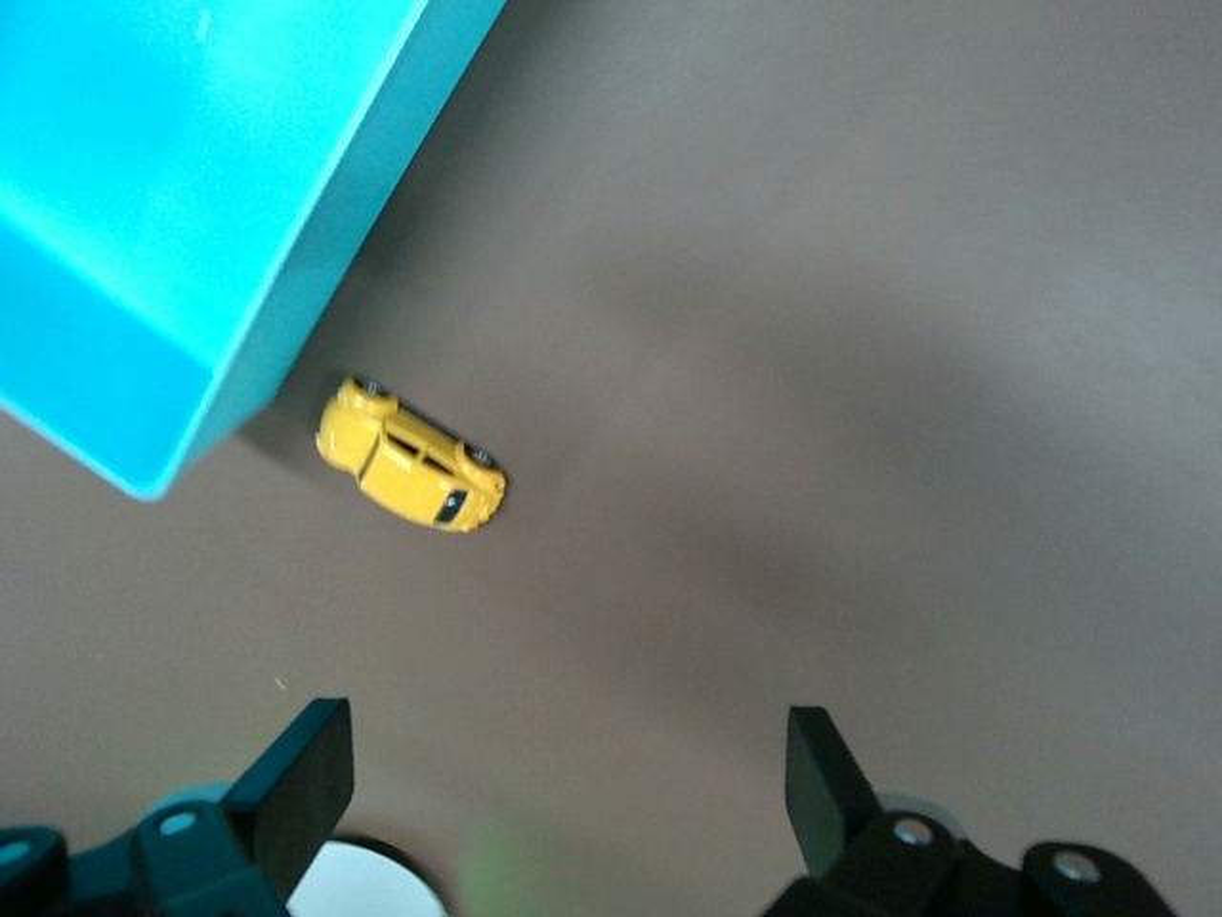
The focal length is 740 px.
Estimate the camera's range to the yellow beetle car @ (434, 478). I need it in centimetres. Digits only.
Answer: 39
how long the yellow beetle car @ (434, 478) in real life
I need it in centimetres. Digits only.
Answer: 10
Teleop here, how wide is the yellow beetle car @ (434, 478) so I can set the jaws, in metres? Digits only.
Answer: 0.05
